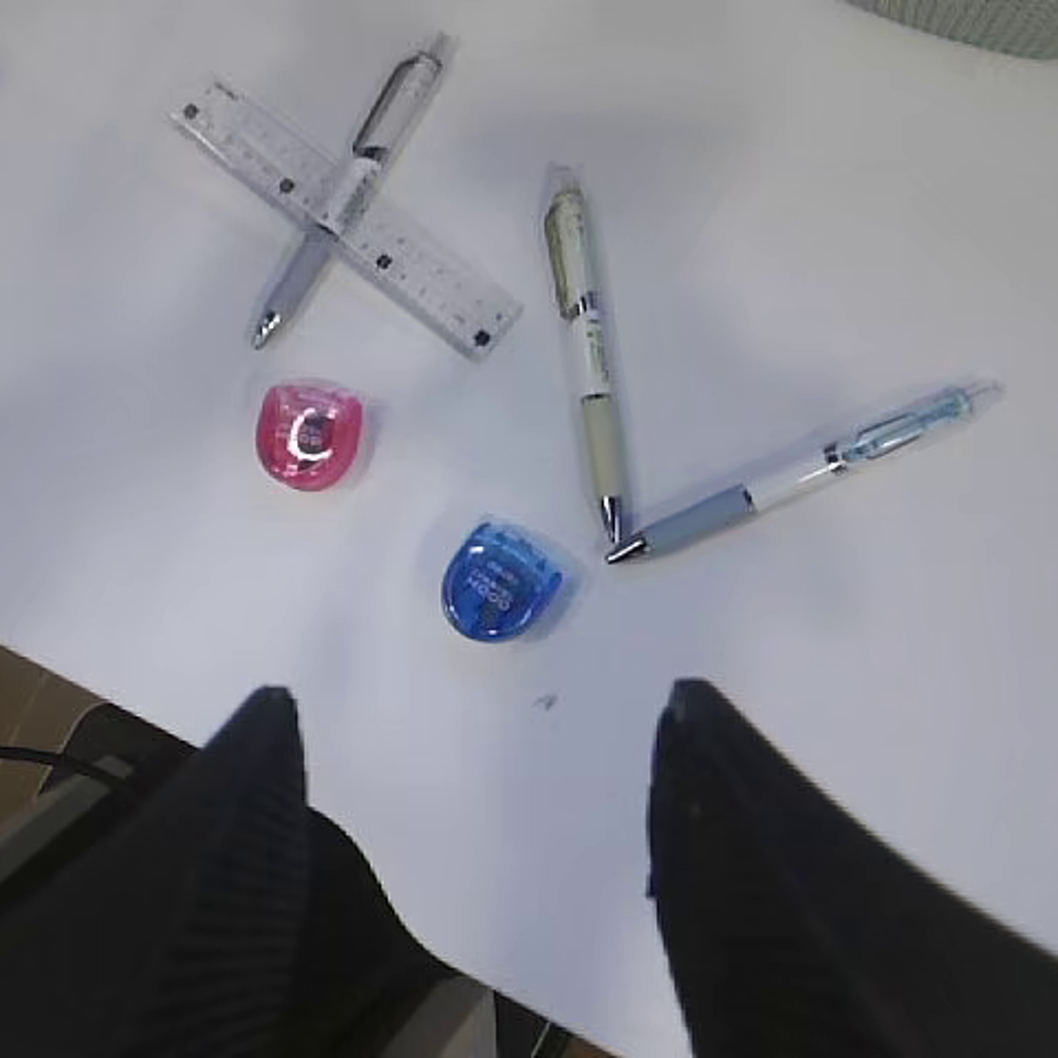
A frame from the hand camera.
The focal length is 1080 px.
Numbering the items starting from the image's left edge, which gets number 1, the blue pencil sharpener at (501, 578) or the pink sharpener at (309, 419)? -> The pink sharpener
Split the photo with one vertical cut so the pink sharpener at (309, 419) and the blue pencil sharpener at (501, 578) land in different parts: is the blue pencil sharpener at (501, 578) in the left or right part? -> Right
